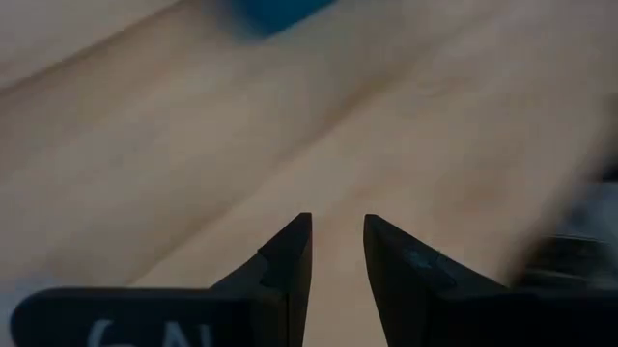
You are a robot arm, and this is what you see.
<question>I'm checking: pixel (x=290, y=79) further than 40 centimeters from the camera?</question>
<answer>No</answer>
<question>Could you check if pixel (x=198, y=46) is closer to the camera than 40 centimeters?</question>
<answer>Yes</answer>
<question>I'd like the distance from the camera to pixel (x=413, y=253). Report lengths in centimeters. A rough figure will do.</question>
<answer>7 centimeters</answer>
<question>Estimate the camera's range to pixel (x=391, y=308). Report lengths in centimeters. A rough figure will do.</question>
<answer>8 centimeters</answer>
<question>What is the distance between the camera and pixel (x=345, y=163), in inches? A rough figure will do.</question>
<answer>10 inches</answer>
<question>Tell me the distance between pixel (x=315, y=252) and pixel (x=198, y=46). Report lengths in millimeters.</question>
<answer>169 millimeters</answer>
